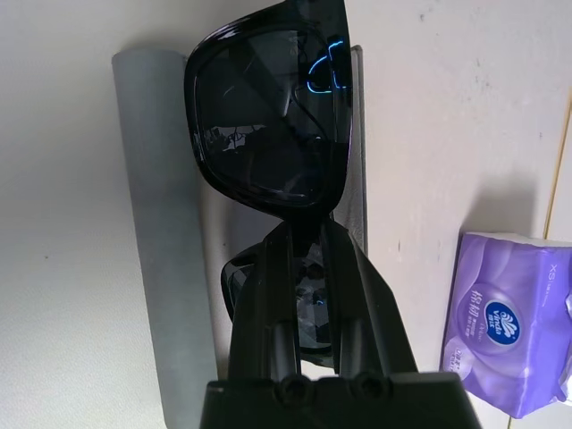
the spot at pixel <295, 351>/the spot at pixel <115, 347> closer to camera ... the spot at pixel <295, 351>
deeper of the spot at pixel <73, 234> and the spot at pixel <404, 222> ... the spot at pixel <404, 222>
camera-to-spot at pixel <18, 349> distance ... 5 inches
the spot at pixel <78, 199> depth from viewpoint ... 5 inches
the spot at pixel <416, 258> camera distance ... 9 inches
